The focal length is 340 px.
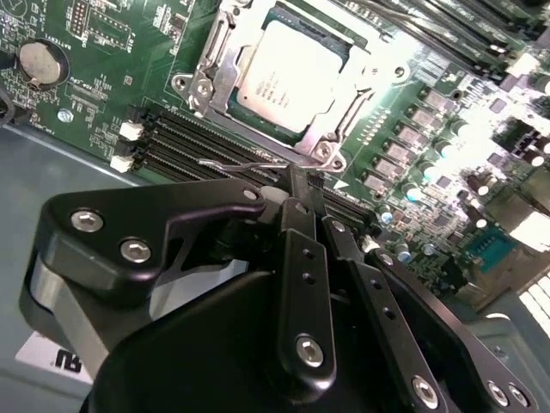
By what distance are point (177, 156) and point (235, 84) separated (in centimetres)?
5.4

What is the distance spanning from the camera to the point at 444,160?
186mm

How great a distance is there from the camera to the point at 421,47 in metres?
0.158

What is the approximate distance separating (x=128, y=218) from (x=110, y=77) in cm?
13.0

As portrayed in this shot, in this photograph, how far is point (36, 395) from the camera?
100mm

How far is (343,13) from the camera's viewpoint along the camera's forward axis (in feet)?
0.501

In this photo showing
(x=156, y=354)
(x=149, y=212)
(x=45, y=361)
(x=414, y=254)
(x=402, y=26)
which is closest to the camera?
(x=156, y=354)

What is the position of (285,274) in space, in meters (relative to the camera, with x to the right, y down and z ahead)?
(0.003, 0.017, 0.081)

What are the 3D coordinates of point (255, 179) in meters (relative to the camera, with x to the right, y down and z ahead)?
(-0.011, -0.015, 0.196)

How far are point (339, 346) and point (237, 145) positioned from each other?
134mm

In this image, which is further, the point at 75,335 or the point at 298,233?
the point at 298,233

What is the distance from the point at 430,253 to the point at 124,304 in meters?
0.196

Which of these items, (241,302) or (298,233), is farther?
(298,233)

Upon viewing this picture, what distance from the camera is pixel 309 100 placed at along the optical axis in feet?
0.549

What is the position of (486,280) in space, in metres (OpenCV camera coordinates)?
(0.128, 0.046, 0.203)

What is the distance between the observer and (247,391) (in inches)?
2.34

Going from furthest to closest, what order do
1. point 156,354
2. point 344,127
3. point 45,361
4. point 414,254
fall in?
point 414,254 → point 344,127 → point 45,361 → point 156,354

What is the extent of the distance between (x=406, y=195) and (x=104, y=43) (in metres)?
0.177

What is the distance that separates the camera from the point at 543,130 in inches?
6.84

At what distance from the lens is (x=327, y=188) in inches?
7.87

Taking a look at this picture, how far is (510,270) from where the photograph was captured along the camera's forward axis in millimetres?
193

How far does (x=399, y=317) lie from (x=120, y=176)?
171 millimetres

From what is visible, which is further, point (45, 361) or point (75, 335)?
point (45, 361)
